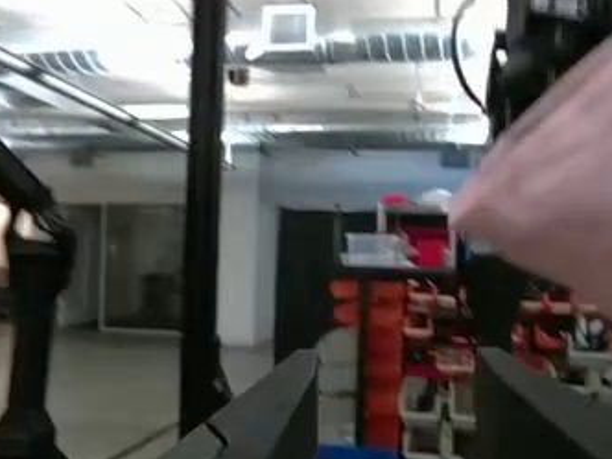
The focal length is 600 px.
which farther the spot at 122,144 vs the spot at 273,389: spot at 122,144
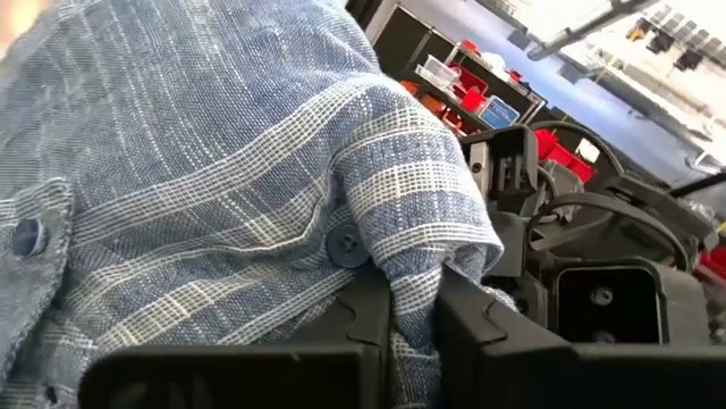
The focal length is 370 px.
which farther the spot at 602,305 vs the spot at 145,67: spot at 602,305
